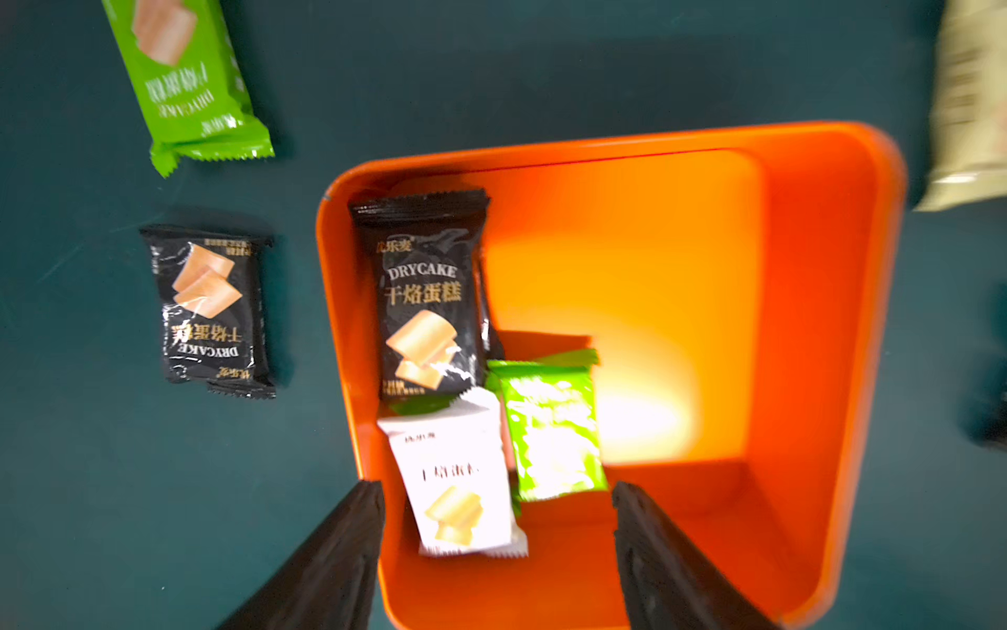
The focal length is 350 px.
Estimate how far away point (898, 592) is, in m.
0.210
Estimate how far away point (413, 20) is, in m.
0.152
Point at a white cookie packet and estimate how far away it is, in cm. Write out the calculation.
Position in the image: (446, 444)
Endpoints: (438, 411), (484, 552)
Span in pixels = √((484 − 438)² + (552 − 411)²) = 148 px
Actual span ≈ 6.8 cm
Depth = focal length × actual span / span in pixels = 350 × 6.8 / 148 = 16.1 cm
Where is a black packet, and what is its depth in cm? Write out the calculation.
Position in the image: (204, 265)
Endpoints: (205, 231), (209, 390)
Span in pixels = √((209 − 205)² + (390 − 231)²) = 159 px
Actual span ≈ 7.5 cm
Depth = focal length × actual span / span in pixels = 350 × 7.5 / 159 = 16.5 cm
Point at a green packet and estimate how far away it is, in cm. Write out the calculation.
Position in the image: (173, 40)
Endpoints: (136, 93), (236, 62)
Span in pixels = √((236 − 136)² + (93 − 62)²) = 105 px
Actual span ≈ 4.4 cm
Depth = focal length × actual span / span in pixels = 350 × 4.4 / 105 = 14.7 cm
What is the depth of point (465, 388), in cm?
15.1
